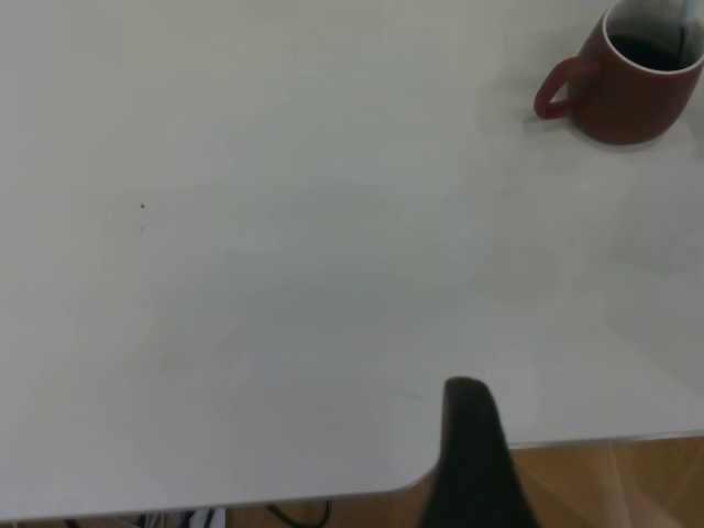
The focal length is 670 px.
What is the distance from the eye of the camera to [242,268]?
521 millimetres

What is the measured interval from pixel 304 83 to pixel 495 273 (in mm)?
244

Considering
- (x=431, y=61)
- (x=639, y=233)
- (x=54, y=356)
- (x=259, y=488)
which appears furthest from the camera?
(x=431, y=61)

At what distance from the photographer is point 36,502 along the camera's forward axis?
1.461 feet

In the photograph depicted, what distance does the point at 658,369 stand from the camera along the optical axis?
48.7cm

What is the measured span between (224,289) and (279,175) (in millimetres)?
111

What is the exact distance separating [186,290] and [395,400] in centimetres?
17.8

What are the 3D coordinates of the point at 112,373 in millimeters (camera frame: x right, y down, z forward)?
(-176, 72, 484)

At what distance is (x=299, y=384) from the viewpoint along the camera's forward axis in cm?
48.1

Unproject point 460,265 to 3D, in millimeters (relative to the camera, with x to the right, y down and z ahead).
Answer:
(78, -5, 523)

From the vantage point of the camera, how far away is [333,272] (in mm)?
520

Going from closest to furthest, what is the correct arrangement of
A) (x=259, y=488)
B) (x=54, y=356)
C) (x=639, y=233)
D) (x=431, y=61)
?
(x=259, y=488)
(x=54, y=356)
(x=639, y=233)
(x=431, y=61)

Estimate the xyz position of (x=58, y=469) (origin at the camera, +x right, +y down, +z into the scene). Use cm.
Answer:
(-20.1, 13.2, 45.5)

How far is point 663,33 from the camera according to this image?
560 mm

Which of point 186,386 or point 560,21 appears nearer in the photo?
point 186,386

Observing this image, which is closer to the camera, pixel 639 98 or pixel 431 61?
pixel 639 98

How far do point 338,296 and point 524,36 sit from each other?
31.2 cm

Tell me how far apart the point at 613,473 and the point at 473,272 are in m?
0.888

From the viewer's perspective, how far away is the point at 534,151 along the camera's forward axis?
22.47 inches

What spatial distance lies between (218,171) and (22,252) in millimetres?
163

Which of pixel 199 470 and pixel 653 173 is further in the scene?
pixel 653 173

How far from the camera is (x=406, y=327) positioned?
0.500 m

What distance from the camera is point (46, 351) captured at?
1.611ft
